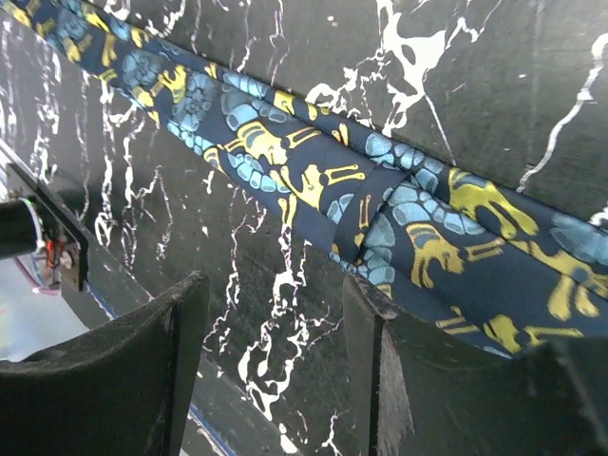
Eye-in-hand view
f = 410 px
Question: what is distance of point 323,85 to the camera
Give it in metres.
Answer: Approximately 0.196 metres.

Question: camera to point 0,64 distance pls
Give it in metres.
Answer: Approximately 0.452 metres.

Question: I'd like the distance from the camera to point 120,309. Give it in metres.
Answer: Approximately 0.398 metres.

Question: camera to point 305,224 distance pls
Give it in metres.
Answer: Approximately 0.208 metres.

